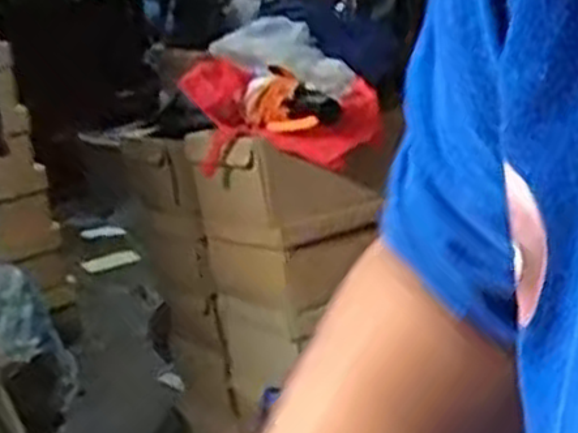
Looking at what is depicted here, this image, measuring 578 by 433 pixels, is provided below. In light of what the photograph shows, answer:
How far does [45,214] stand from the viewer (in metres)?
1.969

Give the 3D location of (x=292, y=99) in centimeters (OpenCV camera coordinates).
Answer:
(0.5, -13.1, 112.5)

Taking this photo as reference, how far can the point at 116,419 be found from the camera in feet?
5.603

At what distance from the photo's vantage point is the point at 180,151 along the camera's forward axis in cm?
119.2

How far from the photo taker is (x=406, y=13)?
4.179 feet

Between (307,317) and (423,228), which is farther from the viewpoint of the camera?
(307,317)

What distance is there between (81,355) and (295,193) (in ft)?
2.641

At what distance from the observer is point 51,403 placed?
1666 millimetres

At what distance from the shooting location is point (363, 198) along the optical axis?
47.68 inches

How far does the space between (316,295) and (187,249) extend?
0.187 m

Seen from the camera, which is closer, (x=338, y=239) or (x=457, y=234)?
(x=457, y=234)

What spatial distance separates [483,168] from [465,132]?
1.3 cm

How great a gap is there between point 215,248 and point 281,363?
0.765 ft

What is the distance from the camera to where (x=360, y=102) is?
113.9cm

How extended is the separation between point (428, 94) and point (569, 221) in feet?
0.282

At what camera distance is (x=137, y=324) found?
200.0 centimetres

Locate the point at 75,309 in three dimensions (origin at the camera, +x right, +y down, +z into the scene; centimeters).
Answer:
(-42.3, 18.5, 199.9)

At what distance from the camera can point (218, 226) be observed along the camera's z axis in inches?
45.94

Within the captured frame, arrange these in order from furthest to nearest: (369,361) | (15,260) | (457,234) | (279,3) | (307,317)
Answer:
(15,260), (279,3), (307,317), (369,361), (457,234)

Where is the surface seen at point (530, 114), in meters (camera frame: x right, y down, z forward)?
(0.059, -0.025, 0.242)

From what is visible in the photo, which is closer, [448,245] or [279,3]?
[448,245]

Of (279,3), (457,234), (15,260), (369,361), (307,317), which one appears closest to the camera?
(457,234)

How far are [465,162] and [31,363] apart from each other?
1.462 meters
